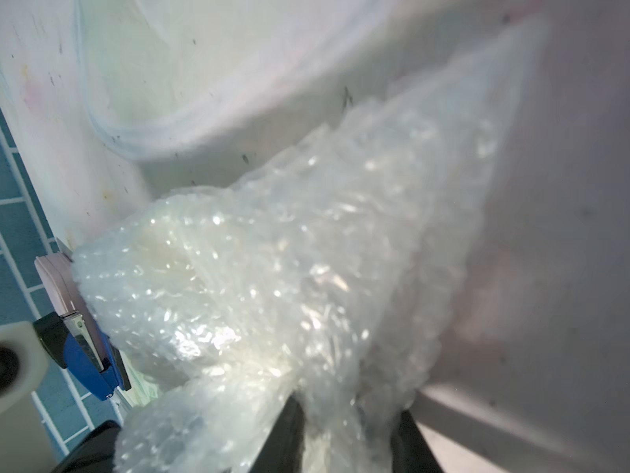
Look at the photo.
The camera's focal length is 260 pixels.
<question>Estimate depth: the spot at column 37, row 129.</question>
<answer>27.1 cm.</answer>
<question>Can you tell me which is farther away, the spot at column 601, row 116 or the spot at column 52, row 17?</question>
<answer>My answer is the spot at column 52, row 17.</answer>
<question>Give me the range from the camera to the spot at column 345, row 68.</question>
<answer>The camera is 6.8 cm from the spot at column 345, row 68.</answer>
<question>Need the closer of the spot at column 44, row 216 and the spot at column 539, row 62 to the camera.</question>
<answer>The spot at column 539, row 62, by the look of it.</answer>
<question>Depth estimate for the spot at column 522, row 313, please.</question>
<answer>Approximately 5.8 cm.</answer>
